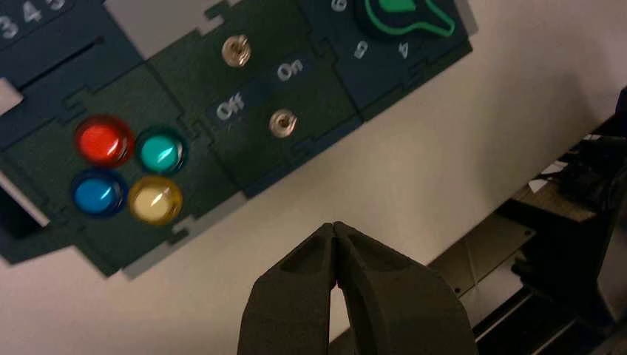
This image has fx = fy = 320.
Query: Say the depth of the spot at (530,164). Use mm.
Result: 371 millimetres
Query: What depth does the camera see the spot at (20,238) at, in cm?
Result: 20.1 centimetres
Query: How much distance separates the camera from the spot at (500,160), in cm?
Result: 36.0 centimetres
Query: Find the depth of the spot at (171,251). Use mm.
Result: 221 millimetres
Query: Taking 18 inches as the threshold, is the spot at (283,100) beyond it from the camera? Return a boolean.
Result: False
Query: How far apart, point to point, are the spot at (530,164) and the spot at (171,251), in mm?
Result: 389 millimetres
